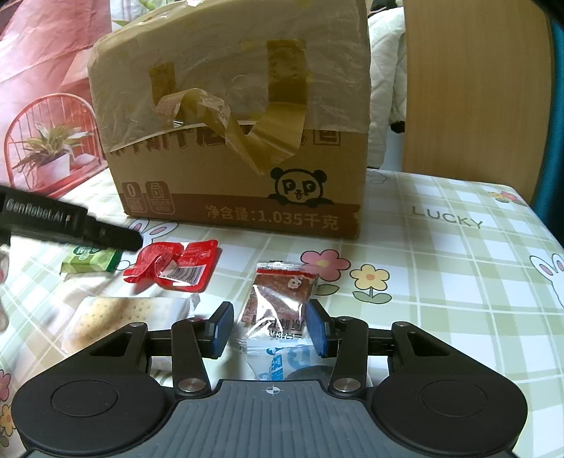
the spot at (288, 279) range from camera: 16.2 cm
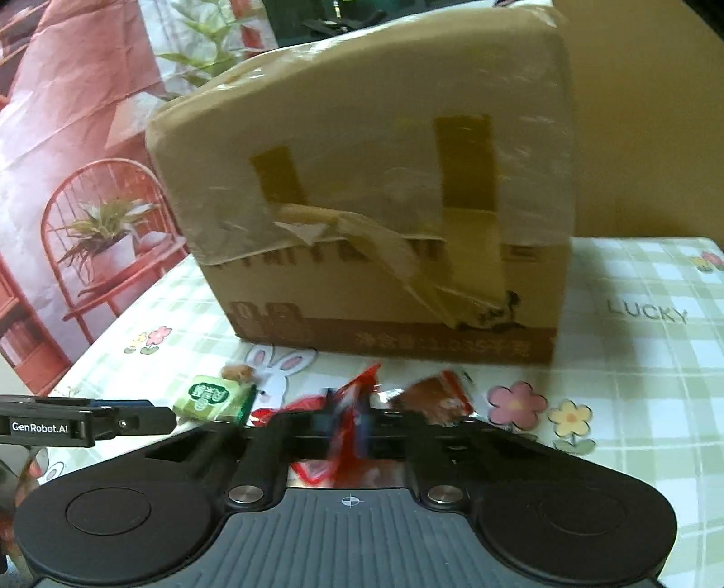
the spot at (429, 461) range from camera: 6.4 cm
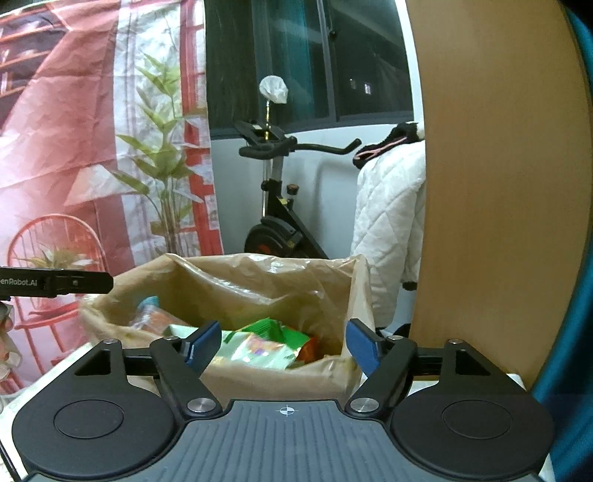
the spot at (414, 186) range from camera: 58.8 cm
